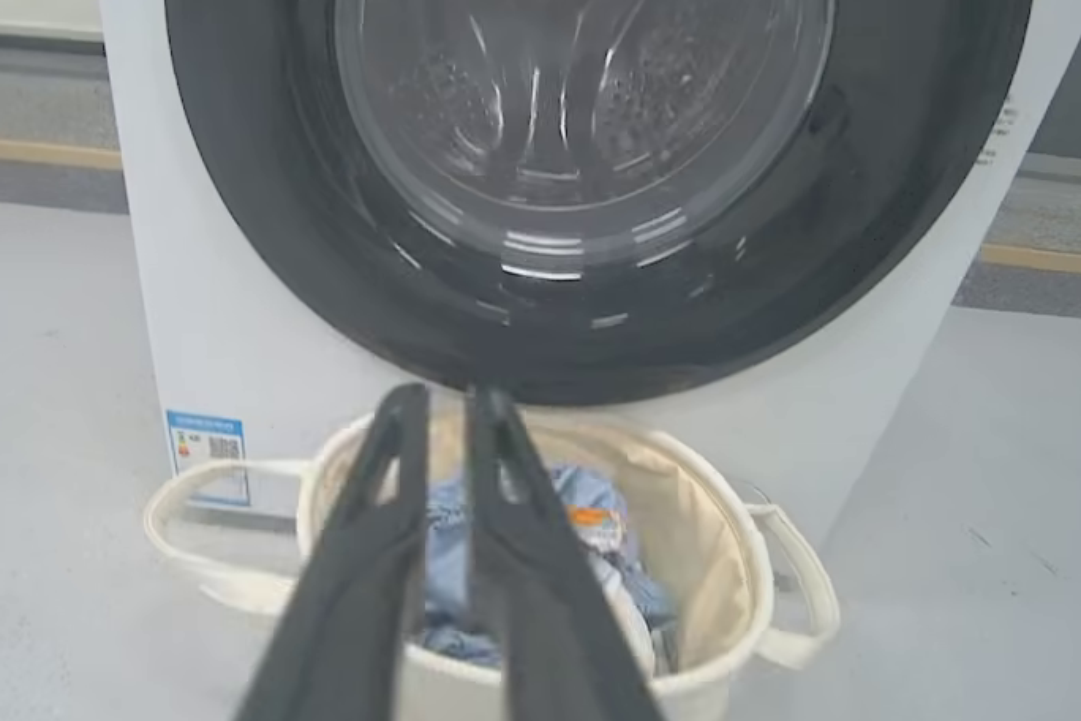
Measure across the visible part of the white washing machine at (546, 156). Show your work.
Real size: about 59.3 cm
Edge pixels: (124, 156), (1021, 156)
Size in the image = 1021 - 124 = 897 px
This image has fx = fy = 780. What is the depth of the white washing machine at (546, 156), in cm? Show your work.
Distance = focal length * real size / size in the image = 780 * 59.3 / 897 = 51.6 cm
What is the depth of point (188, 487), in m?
0.561
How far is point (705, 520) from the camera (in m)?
0.560
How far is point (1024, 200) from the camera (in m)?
1.304
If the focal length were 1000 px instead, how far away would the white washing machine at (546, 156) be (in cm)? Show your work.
Distance = focal length * real size / size in the image = 1000 * 59.3 / 897 = 66.1 cm
